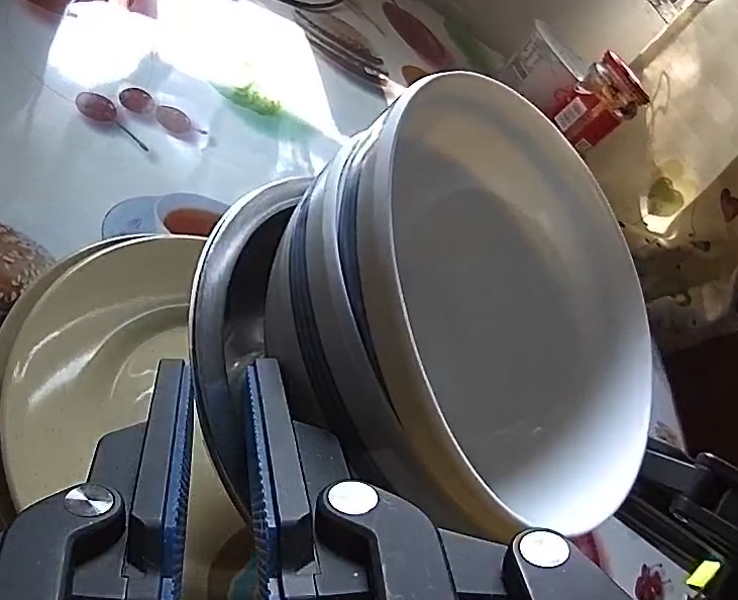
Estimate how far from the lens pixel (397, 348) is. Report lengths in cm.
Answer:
About 9.8 cm.
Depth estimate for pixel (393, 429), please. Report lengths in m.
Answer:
Around 0.102 m.
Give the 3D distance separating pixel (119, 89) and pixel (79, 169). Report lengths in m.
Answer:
Straight line: 0.060 m.
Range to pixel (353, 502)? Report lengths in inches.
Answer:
Around 3.2 in.
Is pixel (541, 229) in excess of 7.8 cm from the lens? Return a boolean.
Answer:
true
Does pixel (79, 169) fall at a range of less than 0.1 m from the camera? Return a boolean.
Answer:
false
